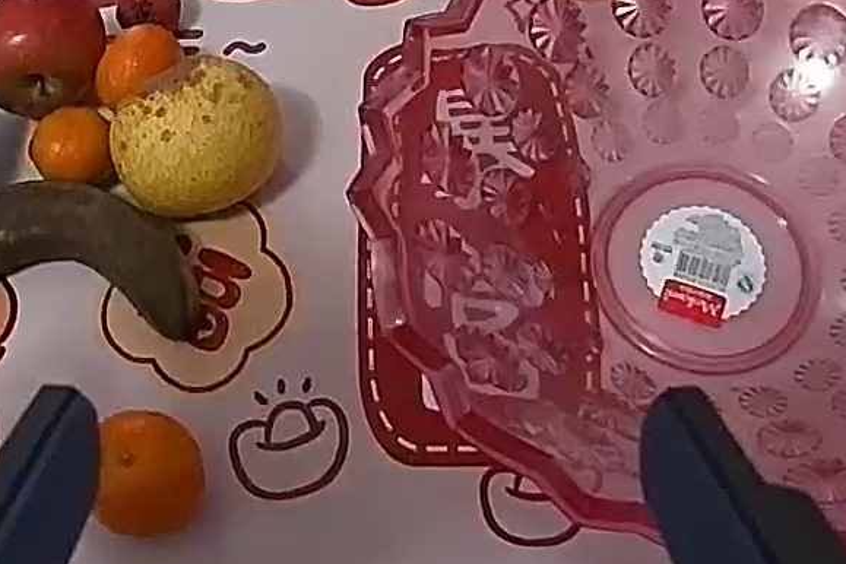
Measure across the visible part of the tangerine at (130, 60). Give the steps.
Actual size ≈ 4.3 cm
Endpoints: (95, 85), (172, 32)
Size in the image = √((172 - 95)² + (85 - 32)²) = 93 px
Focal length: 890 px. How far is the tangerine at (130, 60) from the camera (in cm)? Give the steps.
Depth = focal length × actual size / size in the image = 890 × 4.3 / 93 = 41.2 cm
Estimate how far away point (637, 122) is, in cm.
37.7
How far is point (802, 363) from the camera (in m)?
0.308
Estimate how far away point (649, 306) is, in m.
0.334
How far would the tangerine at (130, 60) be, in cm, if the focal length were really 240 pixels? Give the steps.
Depth = focal length × actual size / size in the image = 240 × 4.3 / 93 = 11.1 cm
